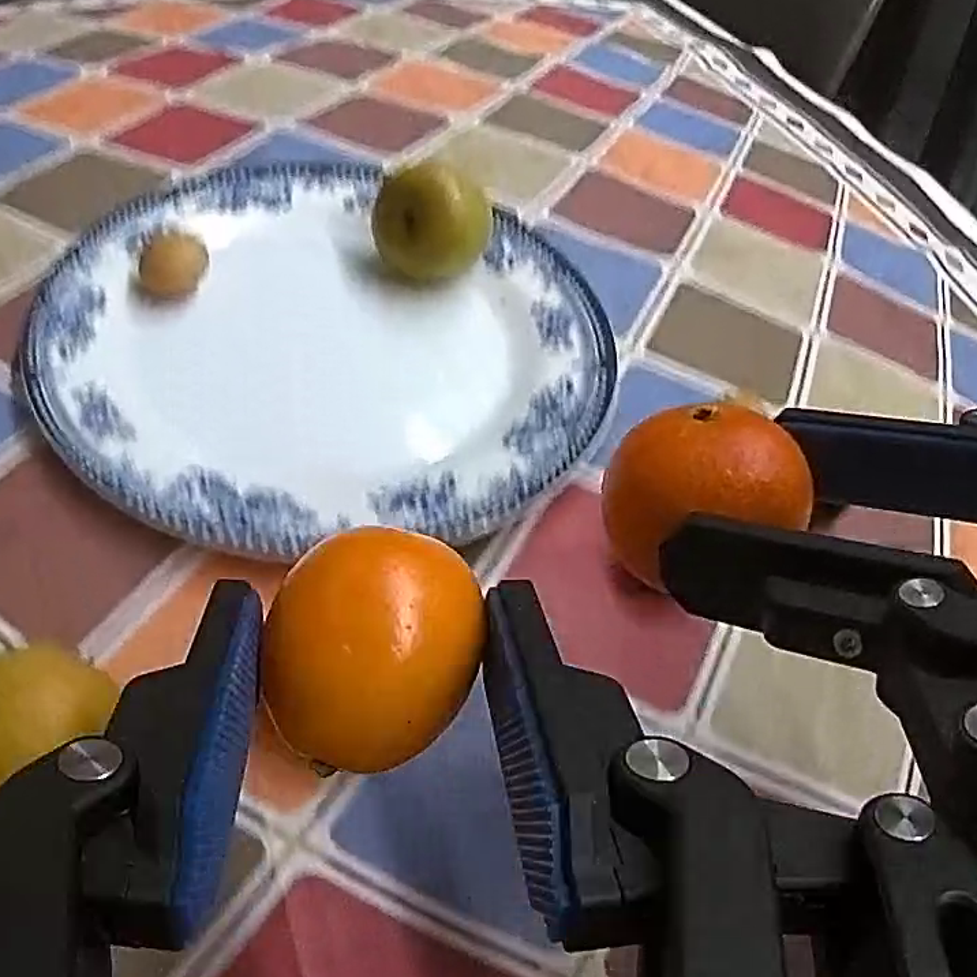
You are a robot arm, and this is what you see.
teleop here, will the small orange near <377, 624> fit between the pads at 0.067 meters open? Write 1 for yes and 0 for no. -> 1
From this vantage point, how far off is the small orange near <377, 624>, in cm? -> 11 centimeters
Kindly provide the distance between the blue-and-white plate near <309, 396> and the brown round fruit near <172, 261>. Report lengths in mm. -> 78 millimeters
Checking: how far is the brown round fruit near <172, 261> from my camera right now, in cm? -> 31 centimeters
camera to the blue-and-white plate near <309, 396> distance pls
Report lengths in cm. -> 29 centimeters
